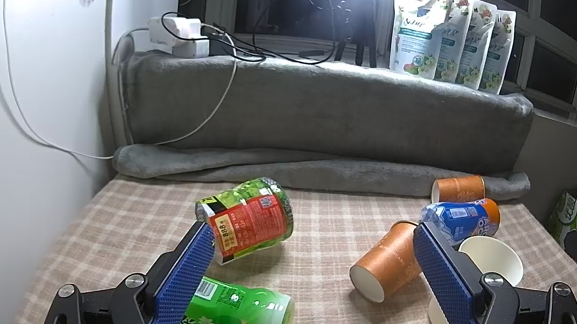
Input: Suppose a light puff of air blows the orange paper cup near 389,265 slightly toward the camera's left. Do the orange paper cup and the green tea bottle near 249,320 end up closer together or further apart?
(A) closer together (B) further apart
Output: (A)
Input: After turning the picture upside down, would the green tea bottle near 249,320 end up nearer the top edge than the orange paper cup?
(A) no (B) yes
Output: (B)
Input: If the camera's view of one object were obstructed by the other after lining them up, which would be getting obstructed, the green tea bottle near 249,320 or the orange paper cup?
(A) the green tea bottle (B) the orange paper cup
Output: (B)
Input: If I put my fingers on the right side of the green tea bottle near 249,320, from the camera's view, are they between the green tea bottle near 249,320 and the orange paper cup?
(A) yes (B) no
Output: (A)
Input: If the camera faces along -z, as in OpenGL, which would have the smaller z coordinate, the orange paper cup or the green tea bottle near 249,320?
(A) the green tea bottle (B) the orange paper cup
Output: (B)
